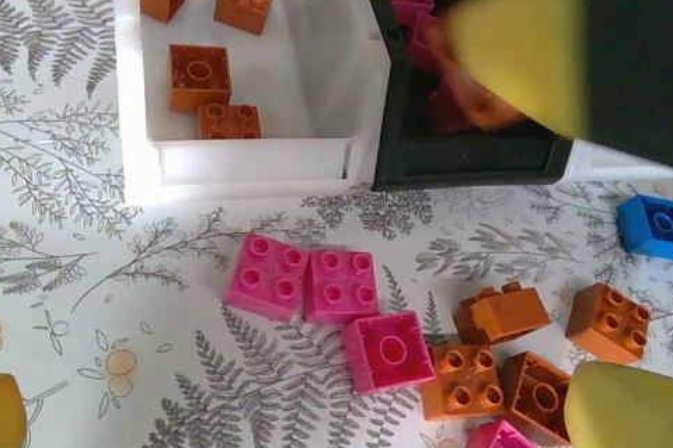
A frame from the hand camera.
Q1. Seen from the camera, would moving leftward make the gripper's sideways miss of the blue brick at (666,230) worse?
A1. Yes.

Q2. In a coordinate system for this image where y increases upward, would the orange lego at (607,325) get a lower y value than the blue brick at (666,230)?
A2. Yes.

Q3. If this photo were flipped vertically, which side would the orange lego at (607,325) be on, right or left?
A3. Right.

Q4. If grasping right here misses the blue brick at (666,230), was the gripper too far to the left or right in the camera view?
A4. Left.

